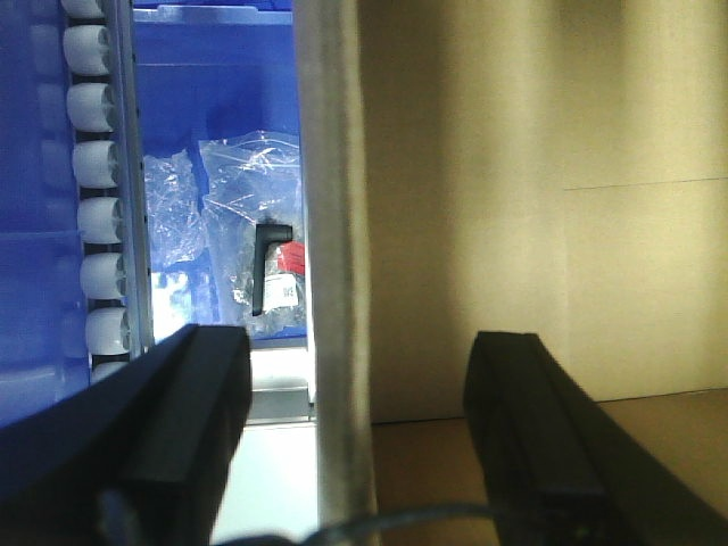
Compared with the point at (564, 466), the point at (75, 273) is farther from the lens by 266 mm.
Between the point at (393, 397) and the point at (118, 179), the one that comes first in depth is the point at (393, 397).
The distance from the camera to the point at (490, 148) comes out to 313 mm.
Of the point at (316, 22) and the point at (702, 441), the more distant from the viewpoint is the point at (702, 441).
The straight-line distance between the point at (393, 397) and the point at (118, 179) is 226 mm.
